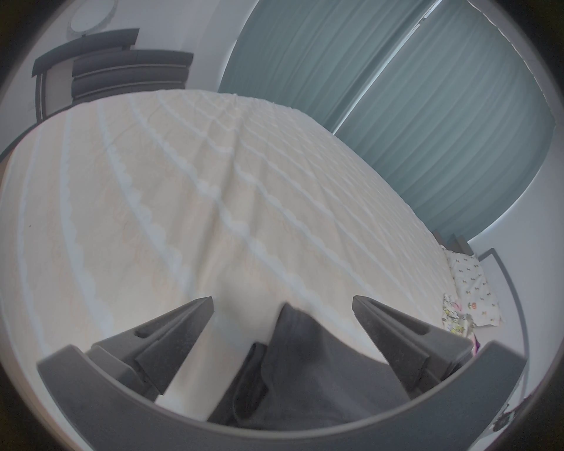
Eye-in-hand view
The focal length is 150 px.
Say the depth of the spot at pixel 148,194. Answer in cm. Roughly is fine.
13 cm
Tell me the distance from the viewpoint to the spot at pixel 295,249. Answer in cm. Roughly is fine.
18 cm
Less than 24 cm between the lens and the spot at pixel 293,255?
yes
From where this photo was taken, how far away is the spot at pixel 300,203? Answer in cm. Roughly is fine.
24 cm
What's the range from the camera to the spot at pixel 384,183? Answer in cm. Roughly is fine.
84 cm
Depth comparison between the spot at pixel 149,146 and the spot at pixel 375,292: which is farther?
the spot at pixel 375,292
Estimate, in the real 3D scene, the distance from the spot at pixel 148,194 to the spot at pixel 149,146. Answer in cm. Roughly is fine.
10 cm
